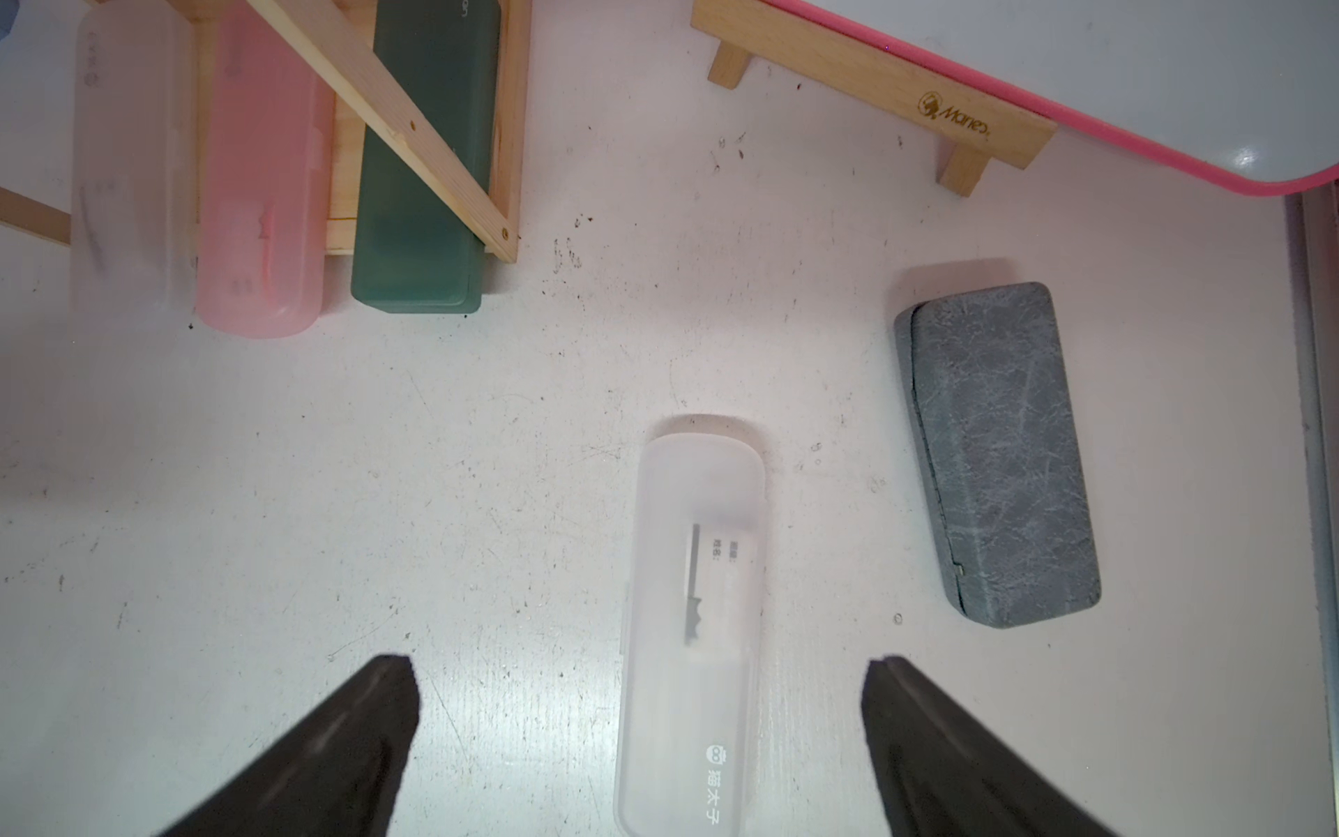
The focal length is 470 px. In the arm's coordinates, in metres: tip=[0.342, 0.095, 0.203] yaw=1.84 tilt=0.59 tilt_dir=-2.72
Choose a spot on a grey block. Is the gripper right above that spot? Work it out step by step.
Grey block: pixel (978, 344)
Spot straight below the gripper: (680, 552)
Error right in the picture ~ 0.156 m
Error up in the picture ~ 0.105 m
Picture right, in the arm's axes = (cos(yaw), sin(yaw)) = (cos(1.84), sin(1.84)) = (-0.266, 0.964)
Picture up, in the arm's axes = (-sin(yaw), cos(yaw)) = (-0.964, -0.266)
Move = error right * picture right + error up * picture up = 0.156 * (-0.266, 0.964) + 0.105 * (-0.964, -0.266) = (-0.143, 0.122) m
Target = tip + move = (0.342, 0.095) + (-0.143, 0.122) = (0.199, 0.217) m
Distance to move = sqrt((-0.143)**2 + 0.122**2) = 0.188 m
Lined up (within 0.02 m)? 0.188 >= 0.02, so no
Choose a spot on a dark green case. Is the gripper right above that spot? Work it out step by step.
Dark green case: pixel (415, 248)
Spot straight below the gripper: (680, 552)
Error right in the picture ~ -0.152 m
Error up in the picture ~ 0.161 m
Picture right, in the arm's axes = (cos(yaw), sin(yaw)) = (cos(1.84), sin(1.84)) = (-0.266, 0.964)
Picture up, in the arm's axes = (-sin(yaw), cos(yaw)) = (-0.964, -0.266)
Move = error right * picture right + error up * picture up = -0.152 * (-0.266, 0.964) + 0.161 * (-0.964, -0.266) = (-0.115, -0.189) m
Target = tip + move = (0.342, 0.095) + (-0.115, -0.189) = (0.227, -0.094) m
Distance to move = sqrt((-0.115)**2 + (-0.189)**2) = 0.221 m
Lined up (within 0.02 m)? 0.221 >= 0.02, so no
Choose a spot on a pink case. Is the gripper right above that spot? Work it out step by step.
Pink case: pixel (272, 111)
Spot straight below the gripper: (680, 552)
Error right in the picture ~ -0.260 m
Error up in the picture ~ 0.255 m
Picture right, in the arm's axes = (cos(yaw), sin(yaw)) = (cos(1.84), sin(1.84)) = (-0.266, 0.964)
Picture up, in the arm's axes = (-sin(yaw), cos(yaw)) = (-0.964, -0.266)
Move = error right * picture right + error up * picture up = -0.260 * (-0.266, 0.964) + 0.255 * (-0.964, -0.266) = (-0.177, -0.318) m
Target = tip + move = (0.342, 0.095) + (-0.177, -0.318) = (0.165, -0.223) m
Distance to move = sqrt((-0.177)**2 + (-0.318)**2) = 0.364 m
Lined up (within 0.02 m)? 0.364 >= 0.02, so no
